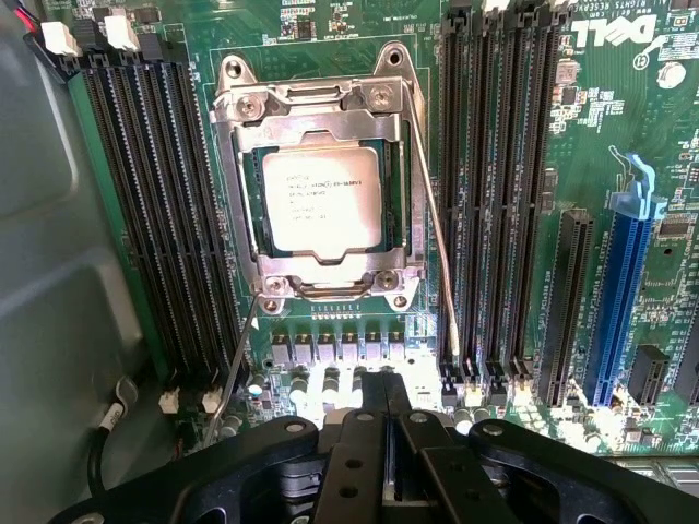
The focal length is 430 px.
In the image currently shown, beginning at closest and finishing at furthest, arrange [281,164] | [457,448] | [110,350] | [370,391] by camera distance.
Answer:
[457,448], [370,391], [281,164], [110,350]

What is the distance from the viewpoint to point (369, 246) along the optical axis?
0.169 m

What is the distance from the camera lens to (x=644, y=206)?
0.149 m

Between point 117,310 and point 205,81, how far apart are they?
0.353 ft

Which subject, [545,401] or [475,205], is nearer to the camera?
[475,205]

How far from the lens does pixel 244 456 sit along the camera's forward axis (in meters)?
0.090

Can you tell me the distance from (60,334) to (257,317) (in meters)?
0.075

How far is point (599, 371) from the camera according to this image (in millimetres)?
186

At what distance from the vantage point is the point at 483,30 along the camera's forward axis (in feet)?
0.431

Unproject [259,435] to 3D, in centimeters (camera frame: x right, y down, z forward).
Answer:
(-2.1, 3.9, 9.9)

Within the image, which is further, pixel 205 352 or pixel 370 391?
pixel 205 352

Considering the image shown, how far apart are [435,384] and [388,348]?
0.034 m

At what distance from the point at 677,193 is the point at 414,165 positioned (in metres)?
0.102

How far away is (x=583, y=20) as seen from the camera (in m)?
0.141

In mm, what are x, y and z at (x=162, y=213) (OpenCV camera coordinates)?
(-75, -22, 173)

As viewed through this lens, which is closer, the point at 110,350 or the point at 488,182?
the point at 488,182

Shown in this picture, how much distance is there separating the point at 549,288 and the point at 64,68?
200 mm

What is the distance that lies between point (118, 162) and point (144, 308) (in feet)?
0.221

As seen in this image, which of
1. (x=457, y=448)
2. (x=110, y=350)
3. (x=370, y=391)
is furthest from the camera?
(x=110, y=350)

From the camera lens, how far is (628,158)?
0.145m

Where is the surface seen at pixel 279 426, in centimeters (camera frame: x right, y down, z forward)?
(-1.7, 3.8, 10.3)

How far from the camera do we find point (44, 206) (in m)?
0.149

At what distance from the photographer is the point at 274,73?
153 millimetres
